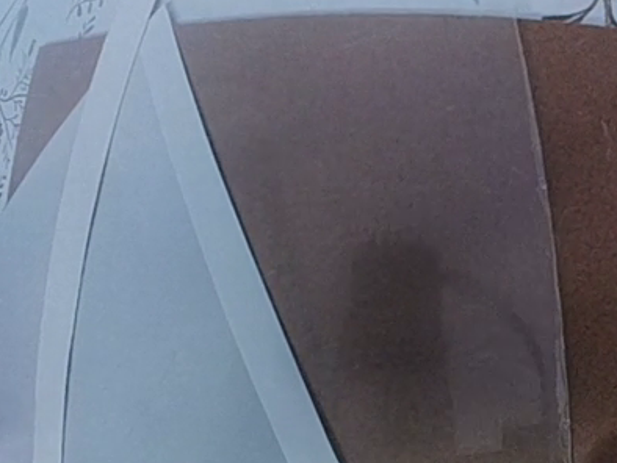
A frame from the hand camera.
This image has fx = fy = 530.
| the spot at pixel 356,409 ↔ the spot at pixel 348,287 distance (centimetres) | 2.9 |
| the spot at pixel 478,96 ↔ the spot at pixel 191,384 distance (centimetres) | 11.1 |
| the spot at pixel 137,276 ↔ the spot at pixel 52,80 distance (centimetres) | 11.6 |
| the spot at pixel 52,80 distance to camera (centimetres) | 22.0 |
